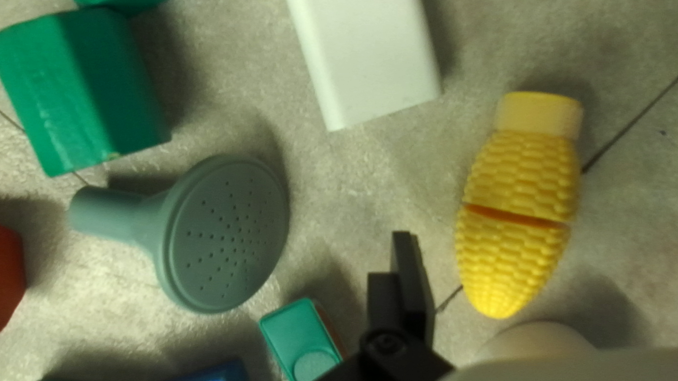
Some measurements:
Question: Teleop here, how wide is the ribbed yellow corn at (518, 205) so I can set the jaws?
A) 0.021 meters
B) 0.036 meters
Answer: B

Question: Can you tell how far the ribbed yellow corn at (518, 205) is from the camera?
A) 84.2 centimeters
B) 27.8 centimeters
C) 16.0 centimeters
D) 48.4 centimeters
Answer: C

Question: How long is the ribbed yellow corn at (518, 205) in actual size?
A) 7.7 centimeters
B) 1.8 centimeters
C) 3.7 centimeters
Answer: A

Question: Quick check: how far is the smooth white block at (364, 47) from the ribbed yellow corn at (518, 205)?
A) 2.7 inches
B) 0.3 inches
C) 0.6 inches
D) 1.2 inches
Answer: A

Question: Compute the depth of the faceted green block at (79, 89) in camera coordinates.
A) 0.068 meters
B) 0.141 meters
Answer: B

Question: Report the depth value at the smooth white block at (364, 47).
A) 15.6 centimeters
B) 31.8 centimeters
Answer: A

